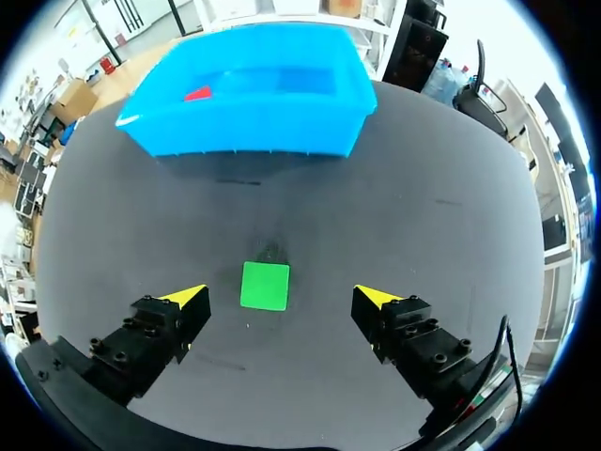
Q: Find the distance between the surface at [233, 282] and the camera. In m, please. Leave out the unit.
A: 0.144
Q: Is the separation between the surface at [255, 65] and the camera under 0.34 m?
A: yes
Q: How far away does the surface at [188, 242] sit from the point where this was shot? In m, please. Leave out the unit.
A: 0.153
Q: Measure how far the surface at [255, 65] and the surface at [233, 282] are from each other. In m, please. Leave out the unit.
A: 0.267
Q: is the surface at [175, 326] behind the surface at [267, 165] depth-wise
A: no
